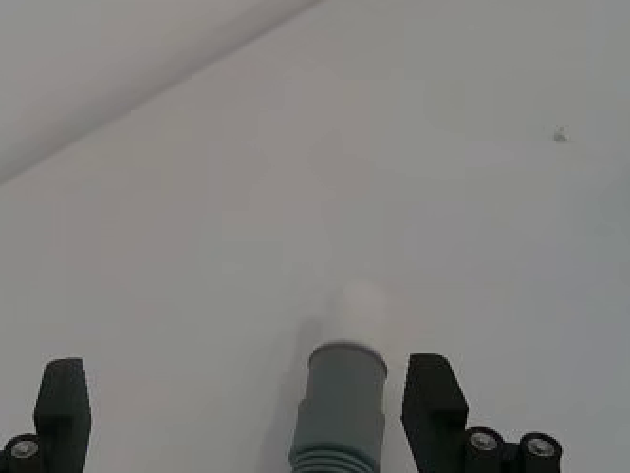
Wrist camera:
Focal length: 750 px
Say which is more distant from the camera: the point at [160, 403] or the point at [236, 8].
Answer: The point at [236, 8] is farther.
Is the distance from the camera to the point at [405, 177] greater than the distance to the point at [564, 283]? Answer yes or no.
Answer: yes
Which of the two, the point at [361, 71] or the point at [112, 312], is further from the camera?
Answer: The point at [361, 71], I'd say.
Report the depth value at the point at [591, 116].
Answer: 30.7 centimetres, roughly.
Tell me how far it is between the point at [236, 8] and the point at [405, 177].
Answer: The distance is about 15.2 centimetres.
